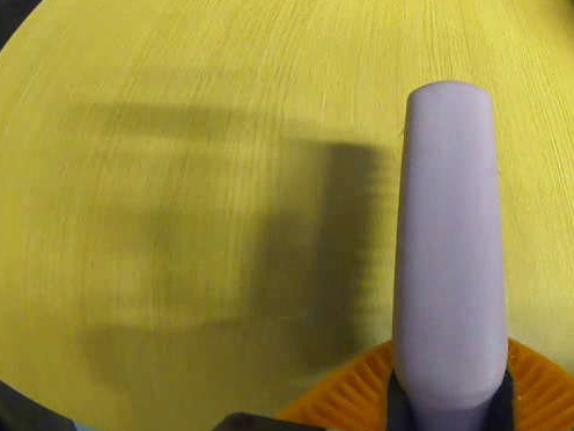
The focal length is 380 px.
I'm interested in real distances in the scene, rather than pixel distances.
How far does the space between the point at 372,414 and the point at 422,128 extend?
109mm

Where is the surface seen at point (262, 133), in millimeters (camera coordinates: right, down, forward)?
(-18, -58, 237)

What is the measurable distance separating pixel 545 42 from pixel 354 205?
1.005ft

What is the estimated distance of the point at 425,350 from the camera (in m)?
0.10

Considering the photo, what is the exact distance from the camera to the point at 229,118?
0.24 m

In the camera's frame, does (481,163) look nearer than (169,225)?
Yes

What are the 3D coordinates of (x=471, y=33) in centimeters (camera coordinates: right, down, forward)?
(15.9, -19.7, 27.6)

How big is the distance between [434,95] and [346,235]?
0.375 ft

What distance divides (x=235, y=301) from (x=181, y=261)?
40 millimetres

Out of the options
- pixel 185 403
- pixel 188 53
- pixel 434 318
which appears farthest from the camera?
pixel 188 53

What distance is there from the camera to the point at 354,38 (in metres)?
0.27

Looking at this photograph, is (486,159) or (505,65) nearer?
(486,159)

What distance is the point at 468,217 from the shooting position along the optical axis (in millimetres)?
105

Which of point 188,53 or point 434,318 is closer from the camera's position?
point 434,318

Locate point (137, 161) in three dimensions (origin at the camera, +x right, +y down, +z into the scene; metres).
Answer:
(-0.103, -0.035, 0.230)

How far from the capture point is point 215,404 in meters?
0.19

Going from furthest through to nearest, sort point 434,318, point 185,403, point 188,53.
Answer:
point 188,53
point 185,403
point 434,318

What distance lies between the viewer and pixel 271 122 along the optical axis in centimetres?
23.9

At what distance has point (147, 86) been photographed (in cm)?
24.7

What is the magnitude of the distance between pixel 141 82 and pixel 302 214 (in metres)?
0.17

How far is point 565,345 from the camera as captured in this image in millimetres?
190

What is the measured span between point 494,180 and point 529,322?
15.5 cm

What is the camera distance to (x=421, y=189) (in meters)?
0.11
